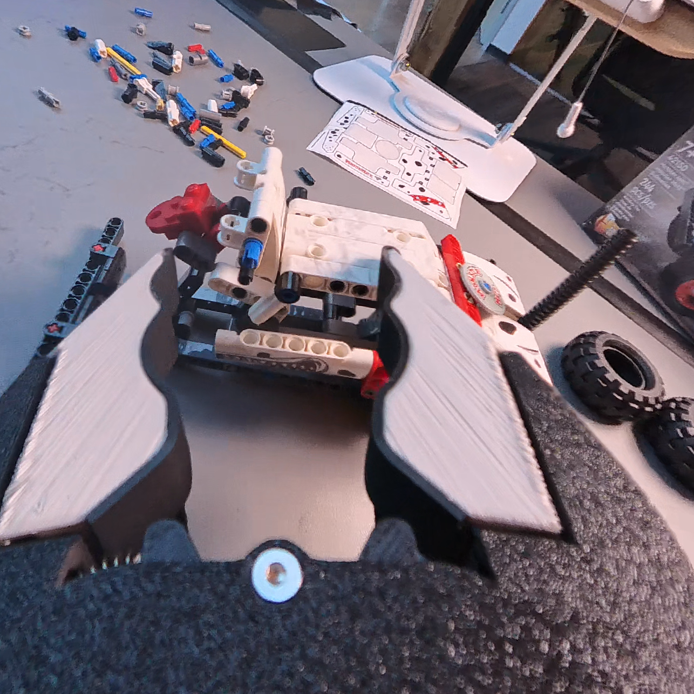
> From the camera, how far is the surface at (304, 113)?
362mm
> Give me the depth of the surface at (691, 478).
283mm
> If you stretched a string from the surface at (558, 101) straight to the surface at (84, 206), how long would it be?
3812mm
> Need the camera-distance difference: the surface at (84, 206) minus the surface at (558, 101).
-2997mm
